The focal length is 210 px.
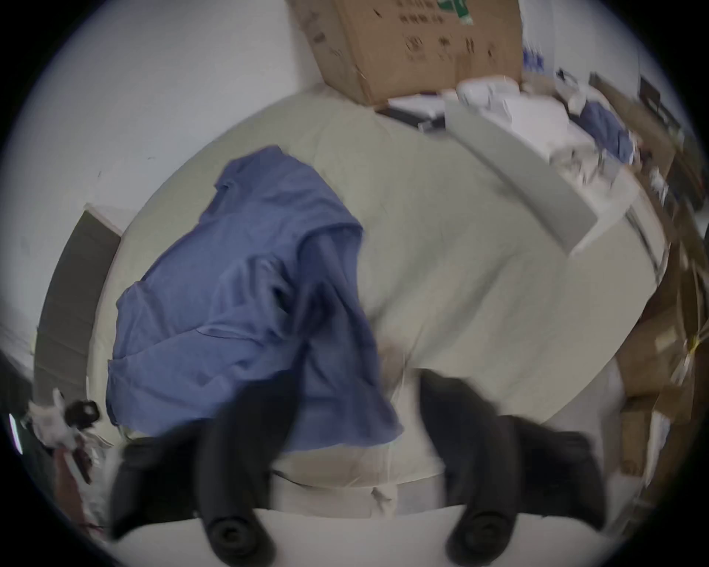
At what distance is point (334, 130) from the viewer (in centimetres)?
33.6

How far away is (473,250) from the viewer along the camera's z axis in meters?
0.179

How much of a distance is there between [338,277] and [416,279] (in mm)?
70

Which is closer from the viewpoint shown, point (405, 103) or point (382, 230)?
point (382, 230)

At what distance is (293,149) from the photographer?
33.9 centimetres

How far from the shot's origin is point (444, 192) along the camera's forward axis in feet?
0.704

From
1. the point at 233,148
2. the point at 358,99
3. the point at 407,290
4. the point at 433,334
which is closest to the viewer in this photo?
the point at 433,334

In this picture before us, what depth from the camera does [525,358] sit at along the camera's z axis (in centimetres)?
13.1

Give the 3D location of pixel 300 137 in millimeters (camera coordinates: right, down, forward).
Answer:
(-112, -305, 359)

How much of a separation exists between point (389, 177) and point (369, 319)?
0.594ft

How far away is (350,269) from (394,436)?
152 mm

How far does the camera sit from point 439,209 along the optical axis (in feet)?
0.677

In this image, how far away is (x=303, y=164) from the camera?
286 millimetres

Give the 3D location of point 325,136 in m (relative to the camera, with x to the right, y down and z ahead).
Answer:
(-0.054, -0.280, 0.333)

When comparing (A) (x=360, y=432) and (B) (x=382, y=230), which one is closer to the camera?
(A) (x=360, y=432)

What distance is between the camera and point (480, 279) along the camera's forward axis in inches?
6.59

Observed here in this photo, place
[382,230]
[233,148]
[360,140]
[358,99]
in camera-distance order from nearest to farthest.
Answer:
1. [382,230]
2. [360,140]
3. [358,99]
4. [233,148]

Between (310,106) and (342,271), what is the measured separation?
0.585 m

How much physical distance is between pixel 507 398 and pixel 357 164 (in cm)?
32.5

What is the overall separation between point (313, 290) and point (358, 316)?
0.049 meters

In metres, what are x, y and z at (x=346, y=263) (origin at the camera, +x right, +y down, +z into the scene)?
(-0.007, -0.020, 0.203)

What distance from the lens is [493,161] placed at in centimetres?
20.7

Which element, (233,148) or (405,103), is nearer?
(405,103)
